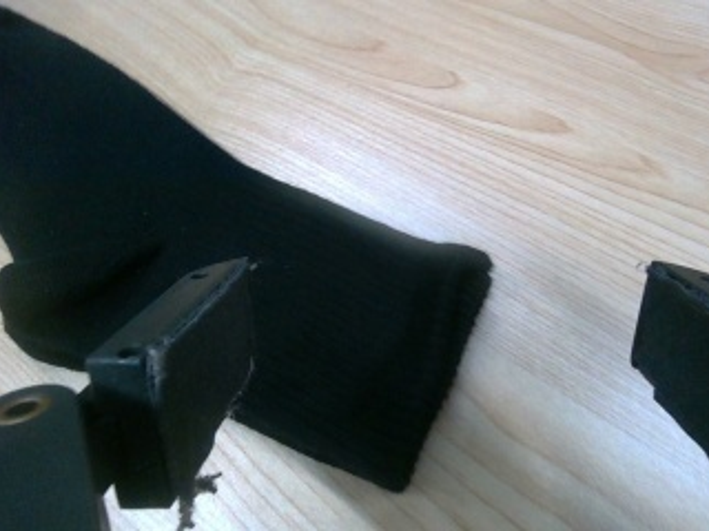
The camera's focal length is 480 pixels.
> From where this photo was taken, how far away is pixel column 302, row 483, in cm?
About 14.1 cm
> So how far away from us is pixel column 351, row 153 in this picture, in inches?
About 7.6 in
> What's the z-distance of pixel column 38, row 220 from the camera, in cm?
About 19.6 cm
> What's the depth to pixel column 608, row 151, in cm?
About 17.7 cm
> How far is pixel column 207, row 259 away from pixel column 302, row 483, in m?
About 0.084 m
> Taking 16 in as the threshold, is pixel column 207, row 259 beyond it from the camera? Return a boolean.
False
